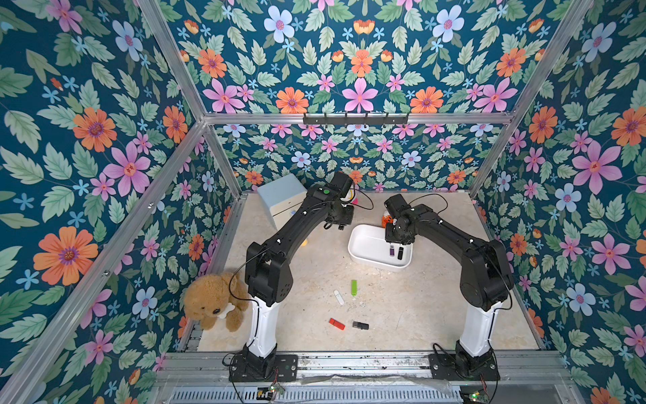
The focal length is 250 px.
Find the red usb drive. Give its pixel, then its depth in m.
(339, 325), 0.836 m
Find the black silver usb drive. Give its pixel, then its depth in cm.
(357, 325), 83.2 cm
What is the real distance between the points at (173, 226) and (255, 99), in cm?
53.4
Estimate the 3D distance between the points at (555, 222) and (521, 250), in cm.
18.7
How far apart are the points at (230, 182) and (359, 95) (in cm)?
73.3
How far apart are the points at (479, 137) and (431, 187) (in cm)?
30.8
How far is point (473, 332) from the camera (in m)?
0.60
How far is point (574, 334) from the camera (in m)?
0.73
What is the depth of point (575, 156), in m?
0.72
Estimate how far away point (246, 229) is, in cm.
110.5
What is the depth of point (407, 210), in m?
0.70
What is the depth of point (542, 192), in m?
0.85
